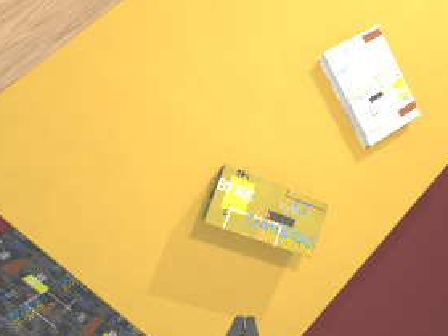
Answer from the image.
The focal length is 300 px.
Question: Can you estimate how far the book @ 370,86 is from the surface at 148,301, in mm?
Answer: 504 mm

Question: Can you estimate how far the surface at 326,288 is from the box @ 264,211, in mm?
Answer: 208 mm

Question: Can you estimate how far the surface at 384,158 is from the surface at 236,218, in mm?
Answer: 310 mm

Question: Can you estimate how far the surface at 5,200 is from the surface at 354,271, in mm?
Answer: 544 mm

